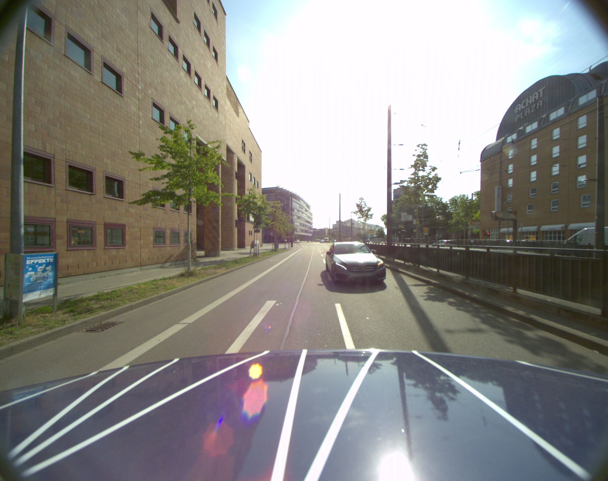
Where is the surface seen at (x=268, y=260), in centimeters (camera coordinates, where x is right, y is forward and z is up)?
(-306, 1773, -149)

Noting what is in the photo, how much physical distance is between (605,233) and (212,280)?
23.5 metres

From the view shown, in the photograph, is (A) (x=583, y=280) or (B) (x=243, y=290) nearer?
(A) (x=583, y=280)

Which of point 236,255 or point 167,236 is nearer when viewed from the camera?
point 167,236

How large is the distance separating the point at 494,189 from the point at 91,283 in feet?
202

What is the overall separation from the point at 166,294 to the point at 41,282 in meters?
2.75

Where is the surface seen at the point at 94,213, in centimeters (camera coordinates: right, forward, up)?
(-785, 797, 111)

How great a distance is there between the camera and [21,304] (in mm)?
3928

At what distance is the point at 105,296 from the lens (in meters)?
6.12

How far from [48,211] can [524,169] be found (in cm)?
5780

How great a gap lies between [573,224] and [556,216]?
2808 millimetres

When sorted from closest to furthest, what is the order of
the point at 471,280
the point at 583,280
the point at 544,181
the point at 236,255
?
the point at 583,280, the point at 471,280, the point at 236,255, the point at 544,181

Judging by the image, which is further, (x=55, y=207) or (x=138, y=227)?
(x=138, y=227)

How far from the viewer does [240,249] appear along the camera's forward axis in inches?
1204

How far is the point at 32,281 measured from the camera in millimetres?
4100

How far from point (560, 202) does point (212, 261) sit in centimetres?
4888

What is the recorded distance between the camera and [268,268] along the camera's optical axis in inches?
520

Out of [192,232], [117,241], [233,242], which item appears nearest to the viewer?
[117,241]

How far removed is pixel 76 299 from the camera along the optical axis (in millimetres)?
5852

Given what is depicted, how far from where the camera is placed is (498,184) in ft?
143

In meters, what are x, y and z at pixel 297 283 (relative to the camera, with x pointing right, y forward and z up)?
(-0.30, 8.46, -1.60)

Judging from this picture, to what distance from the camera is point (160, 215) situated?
1121cm

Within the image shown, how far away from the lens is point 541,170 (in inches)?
1382
